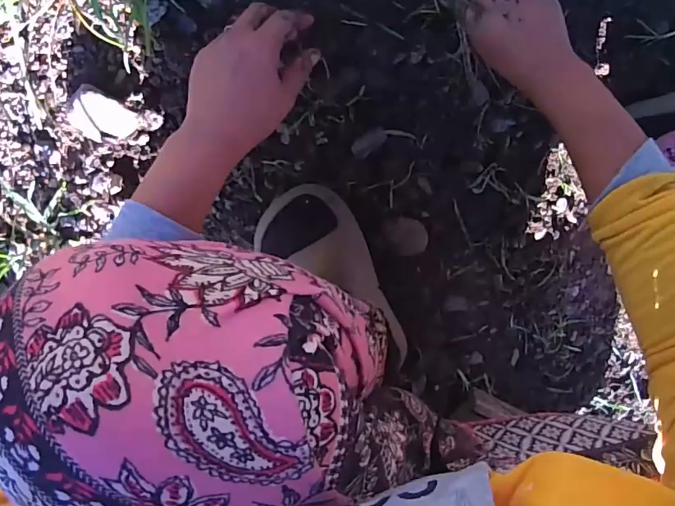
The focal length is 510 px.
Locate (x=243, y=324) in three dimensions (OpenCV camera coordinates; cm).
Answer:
(-3.3, 2.5, 17.3)

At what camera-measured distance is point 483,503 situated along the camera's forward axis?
0.551 feet

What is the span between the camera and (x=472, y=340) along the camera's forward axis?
1.966 ft

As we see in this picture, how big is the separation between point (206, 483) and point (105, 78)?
0.430 metres

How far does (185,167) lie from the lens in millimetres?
331

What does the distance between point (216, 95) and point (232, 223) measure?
205mm

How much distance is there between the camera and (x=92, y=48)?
0.427 meters

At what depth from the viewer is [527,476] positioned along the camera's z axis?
0.189 m

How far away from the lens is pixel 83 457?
12.5 cm

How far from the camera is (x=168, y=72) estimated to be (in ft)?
1.460

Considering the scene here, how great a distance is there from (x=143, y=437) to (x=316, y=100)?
0.372m

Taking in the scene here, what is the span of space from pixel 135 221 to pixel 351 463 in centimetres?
22.0

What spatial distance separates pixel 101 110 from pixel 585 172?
1.377 feet

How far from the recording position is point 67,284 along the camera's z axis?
0.513 ft

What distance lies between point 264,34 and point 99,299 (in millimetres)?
255

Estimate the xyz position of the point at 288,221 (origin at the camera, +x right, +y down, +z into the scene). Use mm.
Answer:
(-47, -30, 483)

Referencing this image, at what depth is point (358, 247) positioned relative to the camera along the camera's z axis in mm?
504

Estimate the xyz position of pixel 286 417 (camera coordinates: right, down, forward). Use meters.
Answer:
(-0.017, 0.056, 0.166)
